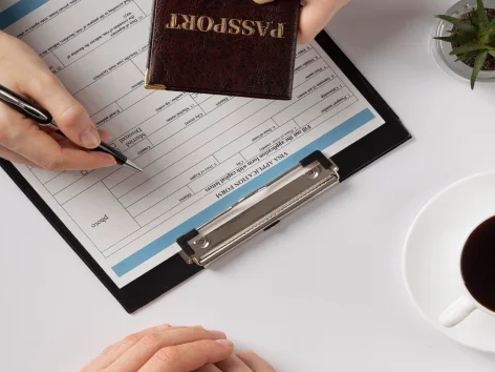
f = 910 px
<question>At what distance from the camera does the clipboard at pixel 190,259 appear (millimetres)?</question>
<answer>637 millimetres.</answer>
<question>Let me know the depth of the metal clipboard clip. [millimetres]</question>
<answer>630 millimetres.</answer>
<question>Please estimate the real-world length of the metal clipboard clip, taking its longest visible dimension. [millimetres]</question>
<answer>124 millimetres.</answer>
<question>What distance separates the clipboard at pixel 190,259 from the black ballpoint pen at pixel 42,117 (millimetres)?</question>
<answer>142 millimetres.</answer>
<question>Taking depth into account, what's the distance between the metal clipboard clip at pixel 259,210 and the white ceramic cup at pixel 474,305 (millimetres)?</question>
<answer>154 millimetres.</answer>
